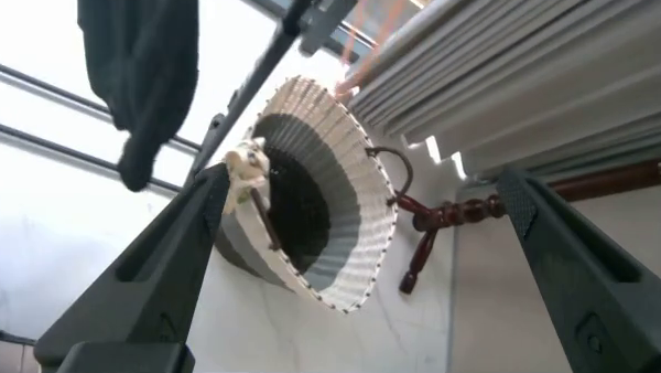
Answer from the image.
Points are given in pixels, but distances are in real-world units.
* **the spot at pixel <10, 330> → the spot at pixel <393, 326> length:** 115.7 centimeters
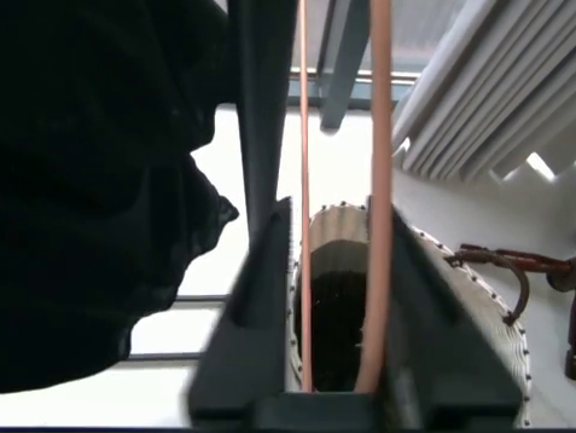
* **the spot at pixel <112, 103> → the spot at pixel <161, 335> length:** 83.6 centimeters
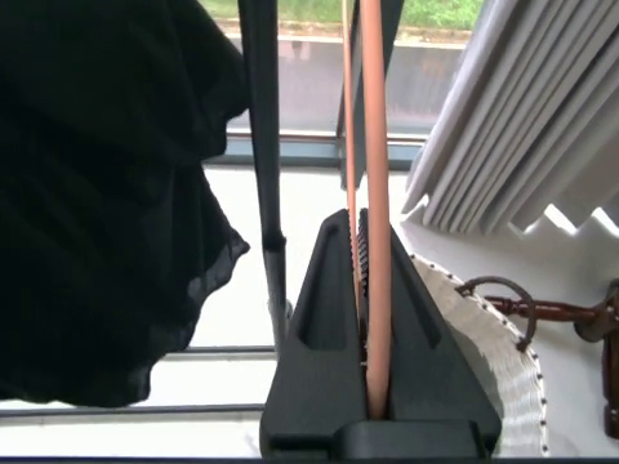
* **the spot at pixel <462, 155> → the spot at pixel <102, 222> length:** 91.5 centimeters
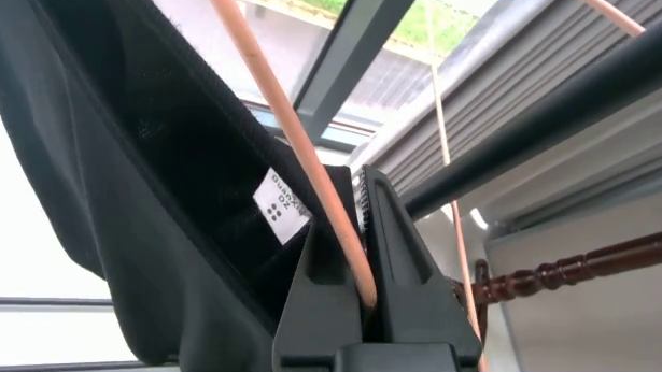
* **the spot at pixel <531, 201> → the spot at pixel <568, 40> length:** 80.2 centimeters
